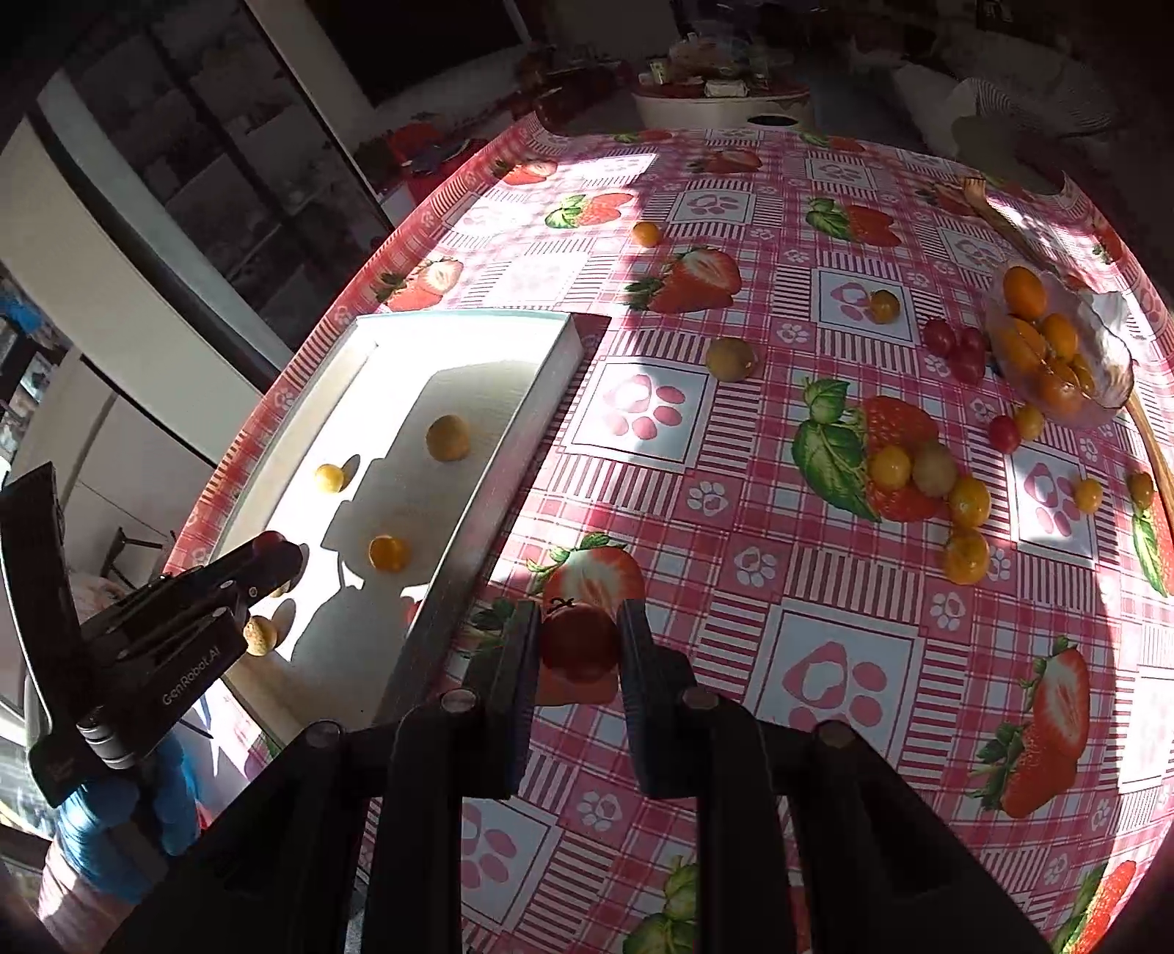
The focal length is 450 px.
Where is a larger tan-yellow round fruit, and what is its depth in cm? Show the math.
Location: (446, 439)
Edge pixels: (447, 414), (447, 461)
Apparent size = 461 − 414 = 47 px
True size ≈ 2.7 cm
Distance from the camera = focal length × true size ÷ apparent size = 450 × 2.7 ÷ 47 = 25.9 cm
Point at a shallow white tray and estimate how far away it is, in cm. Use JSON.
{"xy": [352, 660], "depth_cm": 21.8}
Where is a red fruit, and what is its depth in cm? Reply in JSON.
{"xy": [939, 339], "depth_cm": 18.9}
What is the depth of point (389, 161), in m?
1.60
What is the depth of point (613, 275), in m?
0.31
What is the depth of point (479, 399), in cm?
27.9
